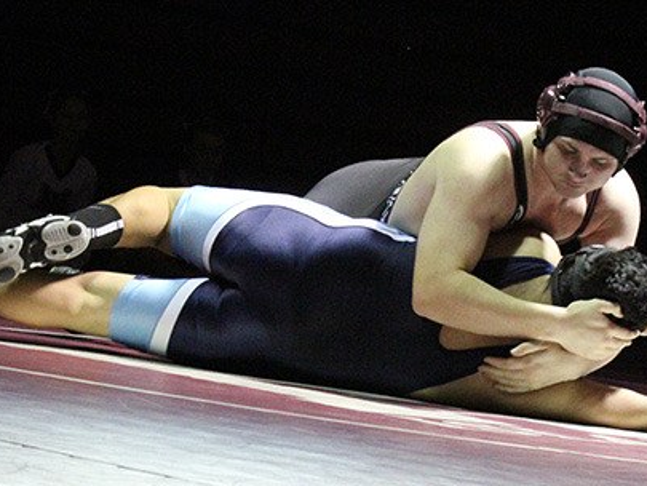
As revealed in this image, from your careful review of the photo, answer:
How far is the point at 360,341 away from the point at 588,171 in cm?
64

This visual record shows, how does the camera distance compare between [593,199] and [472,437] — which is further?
[593,199]

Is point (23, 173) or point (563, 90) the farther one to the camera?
point (23, 173)

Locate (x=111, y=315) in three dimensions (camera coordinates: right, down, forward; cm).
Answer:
(-46, 16, 641)

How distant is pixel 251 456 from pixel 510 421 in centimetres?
191

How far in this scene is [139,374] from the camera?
5.48 meters

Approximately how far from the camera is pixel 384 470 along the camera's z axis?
3.81m

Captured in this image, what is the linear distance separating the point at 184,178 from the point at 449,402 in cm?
541

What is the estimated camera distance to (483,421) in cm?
547

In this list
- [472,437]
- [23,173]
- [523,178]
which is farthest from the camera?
[23,173]

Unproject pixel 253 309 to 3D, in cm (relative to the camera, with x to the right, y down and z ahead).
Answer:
(-14, 14, 610)

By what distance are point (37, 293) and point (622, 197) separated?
1269 mm

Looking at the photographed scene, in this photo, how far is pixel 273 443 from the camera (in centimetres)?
404

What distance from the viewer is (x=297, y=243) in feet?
19.9

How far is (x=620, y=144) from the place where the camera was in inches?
222

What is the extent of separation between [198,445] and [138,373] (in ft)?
5.61

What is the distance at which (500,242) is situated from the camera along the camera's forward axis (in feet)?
19.4

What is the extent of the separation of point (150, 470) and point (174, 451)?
13.2 inches

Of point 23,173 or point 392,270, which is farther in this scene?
point 23,173

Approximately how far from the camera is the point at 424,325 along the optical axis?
5849mm

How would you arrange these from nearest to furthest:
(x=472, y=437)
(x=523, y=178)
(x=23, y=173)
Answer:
(x=472, y=437) < (x=523, y=178) < (x=23, y=173)

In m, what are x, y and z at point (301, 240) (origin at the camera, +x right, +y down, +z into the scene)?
(-0.05, 0.00, 6.08)

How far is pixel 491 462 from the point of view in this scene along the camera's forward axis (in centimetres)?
426
